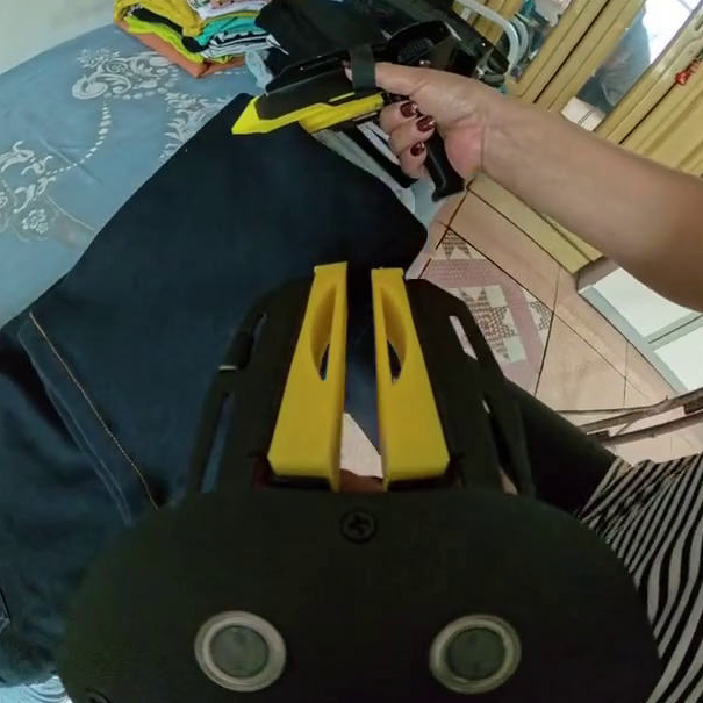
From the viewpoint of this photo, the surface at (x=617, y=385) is 1.50 m away.
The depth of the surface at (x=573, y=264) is 1.61 m.
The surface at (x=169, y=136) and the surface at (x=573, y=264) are 2.02 m apart.
